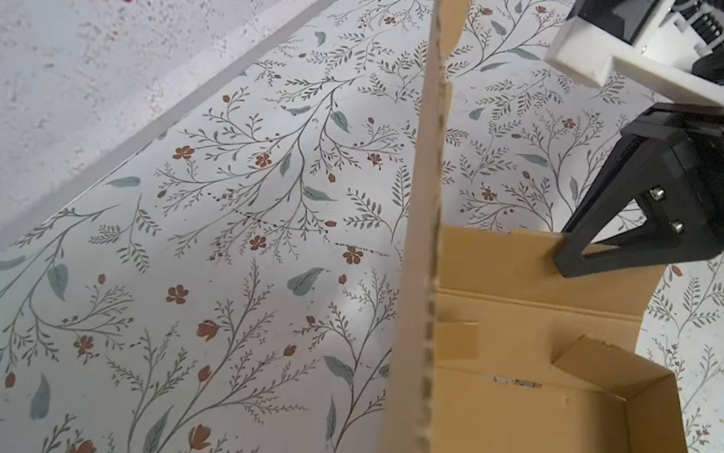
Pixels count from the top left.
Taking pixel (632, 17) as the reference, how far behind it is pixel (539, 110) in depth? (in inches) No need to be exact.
11 in
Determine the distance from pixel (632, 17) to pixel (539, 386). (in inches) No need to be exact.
8 in
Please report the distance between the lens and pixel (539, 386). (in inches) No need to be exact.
12 in
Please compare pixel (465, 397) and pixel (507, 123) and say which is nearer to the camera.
pixel (465, 397)
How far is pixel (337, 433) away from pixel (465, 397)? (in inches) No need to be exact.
4 in
